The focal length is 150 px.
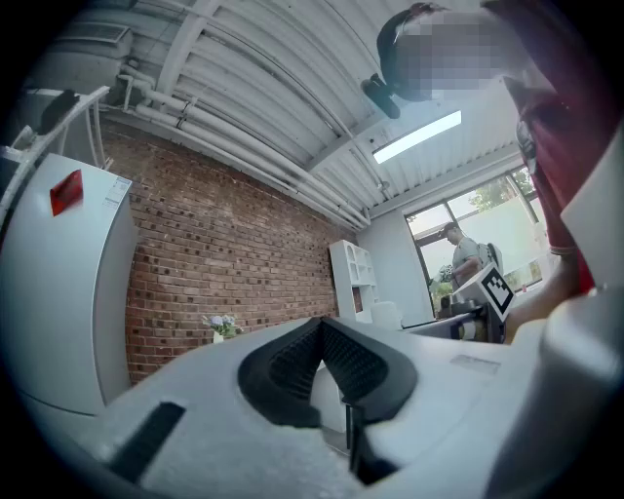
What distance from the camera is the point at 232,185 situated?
54.95 inches

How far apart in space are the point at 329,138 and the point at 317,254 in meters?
1.62

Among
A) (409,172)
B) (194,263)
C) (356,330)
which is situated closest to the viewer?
(356,330)

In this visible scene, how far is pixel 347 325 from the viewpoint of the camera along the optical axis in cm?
9.5

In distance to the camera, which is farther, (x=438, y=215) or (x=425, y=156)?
(x=438, y=215)

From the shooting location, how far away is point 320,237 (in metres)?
2.34

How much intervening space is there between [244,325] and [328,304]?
3.830ft

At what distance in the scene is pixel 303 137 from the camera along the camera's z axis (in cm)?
162.0

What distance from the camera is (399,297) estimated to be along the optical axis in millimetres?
2594

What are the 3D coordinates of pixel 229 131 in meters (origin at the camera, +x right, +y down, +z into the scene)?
(-0.777, -1.072, 1.013)

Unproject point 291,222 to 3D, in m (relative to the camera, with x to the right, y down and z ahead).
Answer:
(-0.320, -0.346, 1.921)

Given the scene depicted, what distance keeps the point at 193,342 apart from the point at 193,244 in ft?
2.40

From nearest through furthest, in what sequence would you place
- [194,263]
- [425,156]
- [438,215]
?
[194,263]
[425,156]
[438,215]

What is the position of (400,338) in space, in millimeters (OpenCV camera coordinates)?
(48, 51, 68)

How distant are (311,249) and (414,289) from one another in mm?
2156

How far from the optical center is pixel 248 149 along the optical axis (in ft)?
4.81

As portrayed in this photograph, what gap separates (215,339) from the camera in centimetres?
73.9

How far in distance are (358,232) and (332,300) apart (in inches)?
78.03

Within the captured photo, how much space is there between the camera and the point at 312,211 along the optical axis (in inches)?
94.86

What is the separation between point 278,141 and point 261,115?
39.4cm

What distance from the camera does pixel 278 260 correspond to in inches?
61.78

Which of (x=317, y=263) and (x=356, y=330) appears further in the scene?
(x=317, y=263)

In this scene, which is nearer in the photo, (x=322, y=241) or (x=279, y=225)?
(x=279, y=225)
